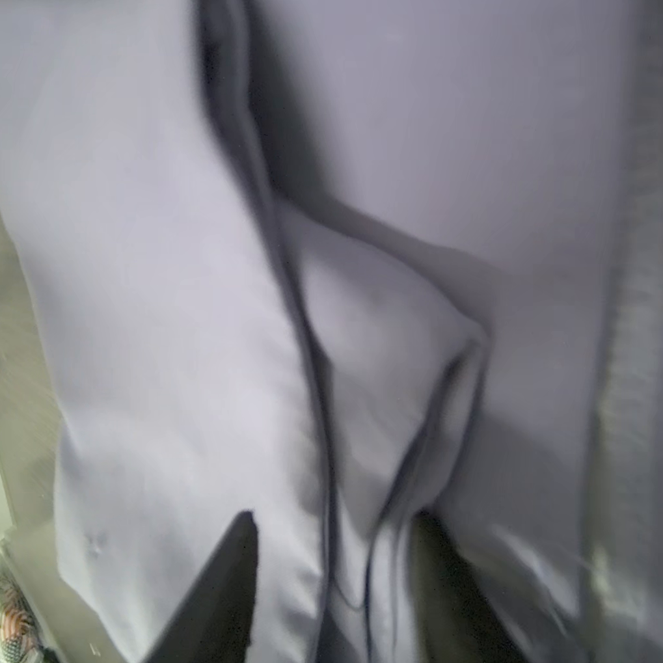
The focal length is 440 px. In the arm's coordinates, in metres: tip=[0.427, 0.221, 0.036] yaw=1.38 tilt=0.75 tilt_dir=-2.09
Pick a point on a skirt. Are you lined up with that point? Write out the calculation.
Skirt: at (418, 92)
Spot straight below the gripper: (358, 522)
Error right in the picture ≈ 0.014 m
Error up in the picture ≈ 0.082 m
Picture right, in the arm's axes = (cos(yaw), sin(yaw)) = (cos(1.38), sin(1.38)) = (0.190, 0.982)
Picture up, in the arm's axes = (-sin(yaw), cos(yaw)) = (-0.982, 0.190)
Move = error right × picture right + error up × picture up = 0.014 × (0.190, 0.982) + 0.082 × (-0.982, 0.190) = (-0.078, 0.029) m
Goal = tip + move = (0.427, 0.221) + (-0.078, 0.029) = (0.349, 0.250) m
Length of the move = √((-0.078)² + 0.029²) = 0.083 m
Lined up (within 0.02 m)? 0.083 ≥ 0.02, so no
